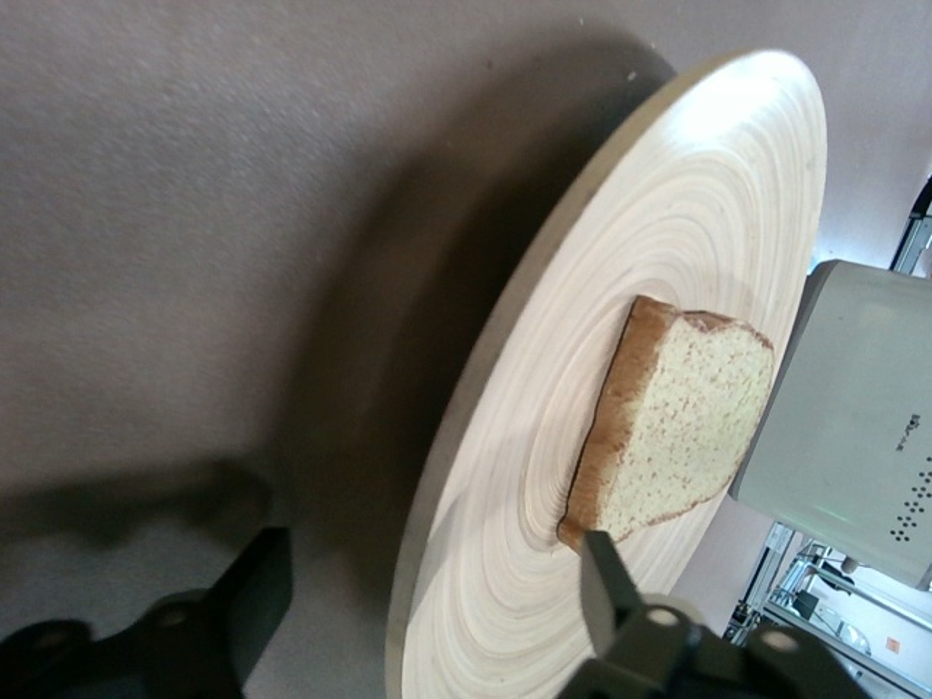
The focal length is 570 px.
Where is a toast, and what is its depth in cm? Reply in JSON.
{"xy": [677, 421], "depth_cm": 25.0}
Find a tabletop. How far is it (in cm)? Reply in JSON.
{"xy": [217, 219], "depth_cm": 11.0}
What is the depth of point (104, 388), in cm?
10.5
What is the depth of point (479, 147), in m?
0.157
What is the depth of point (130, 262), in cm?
10.1
